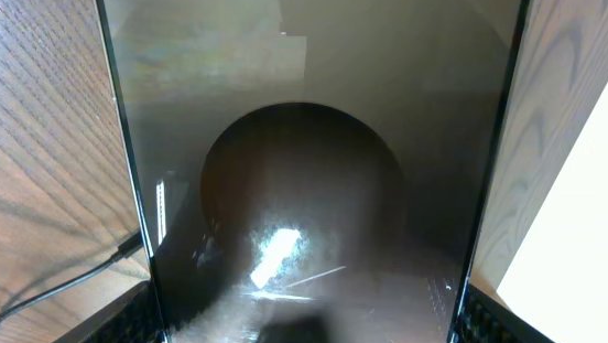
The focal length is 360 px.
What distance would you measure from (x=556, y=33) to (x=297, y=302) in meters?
0.351

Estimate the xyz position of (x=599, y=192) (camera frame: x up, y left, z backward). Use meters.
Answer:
(-0.030, -0.418, -0.487)

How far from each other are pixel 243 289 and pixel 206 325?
0.016 metres

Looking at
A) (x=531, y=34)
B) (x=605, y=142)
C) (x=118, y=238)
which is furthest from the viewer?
(x=605, y=142)

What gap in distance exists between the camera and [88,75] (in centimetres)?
18.7

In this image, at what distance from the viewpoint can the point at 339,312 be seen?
0.087m

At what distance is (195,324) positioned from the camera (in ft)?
0.302

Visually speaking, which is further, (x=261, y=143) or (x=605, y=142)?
(x=605, y=142)

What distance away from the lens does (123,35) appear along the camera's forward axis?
0.070 metres

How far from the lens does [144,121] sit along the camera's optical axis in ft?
0.248

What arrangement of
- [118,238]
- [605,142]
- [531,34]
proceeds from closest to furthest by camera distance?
[118,238], [531,34], [605,142]

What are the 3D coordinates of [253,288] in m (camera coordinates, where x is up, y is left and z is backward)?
(-0.028, 0.012, -0.087)

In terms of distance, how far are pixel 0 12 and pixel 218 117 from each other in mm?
151

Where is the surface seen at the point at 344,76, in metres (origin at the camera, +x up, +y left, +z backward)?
(0.018, -0.008, -0.069)

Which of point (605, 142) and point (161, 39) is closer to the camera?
point (161, 39)

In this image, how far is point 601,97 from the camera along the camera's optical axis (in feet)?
1.392

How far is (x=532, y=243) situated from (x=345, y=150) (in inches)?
30.49

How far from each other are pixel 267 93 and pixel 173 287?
53 millimetres

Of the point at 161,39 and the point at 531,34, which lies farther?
the point at 531,34

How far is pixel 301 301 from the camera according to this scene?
3.43 inches

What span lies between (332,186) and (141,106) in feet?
0.141

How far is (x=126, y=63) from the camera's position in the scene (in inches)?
2.82

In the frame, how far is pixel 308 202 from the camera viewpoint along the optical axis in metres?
0.079
